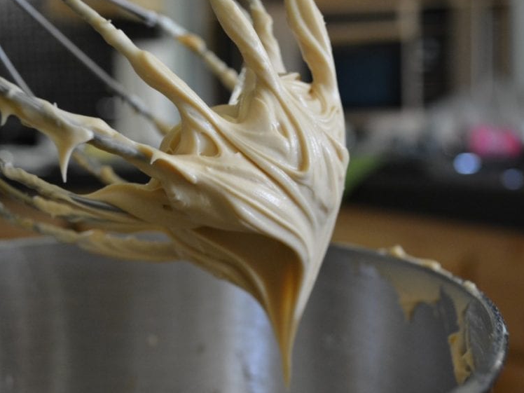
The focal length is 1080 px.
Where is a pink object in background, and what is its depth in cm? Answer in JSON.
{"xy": [494, 141], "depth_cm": 174.6}
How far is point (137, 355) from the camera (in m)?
0.898
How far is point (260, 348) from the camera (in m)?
0.897
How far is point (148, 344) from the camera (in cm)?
90.0
